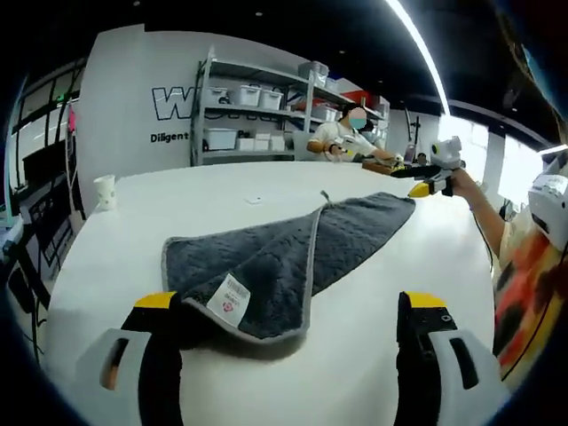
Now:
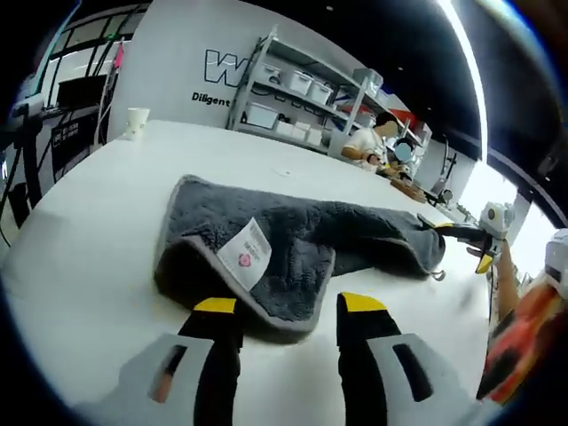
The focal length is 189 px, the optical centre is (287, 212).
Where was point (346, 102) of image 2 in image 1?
[299, 100]
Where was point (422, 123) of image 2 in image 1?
[378, 97]
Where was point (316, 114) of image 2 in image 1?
[273, 121]
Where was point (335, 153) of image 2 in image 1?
[302, 152]
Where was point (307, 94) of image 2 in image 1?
[259, 105]
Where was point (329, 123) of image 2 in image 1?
[288, 125]
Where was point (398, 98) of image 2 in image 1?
[348, 80]
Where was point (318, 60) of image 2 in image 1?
[261, 69]
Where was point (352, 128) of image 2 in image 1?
[312, 123]
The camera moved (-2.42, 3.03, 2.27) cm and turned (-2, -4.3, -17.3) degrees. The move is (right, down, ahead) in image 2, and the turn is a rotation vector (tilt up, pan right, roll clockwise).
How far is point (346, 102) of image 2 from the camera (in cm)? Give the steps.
In image 1: (299, 100)
Lens distortion: too large to triangulate
Depth by eye: about 282.9 cm
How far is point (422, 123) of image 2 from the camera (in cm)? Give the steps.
In image 1: (378, 97)
Lens distortion: too large to triangulate
Depth by eye: about 384.7 cm
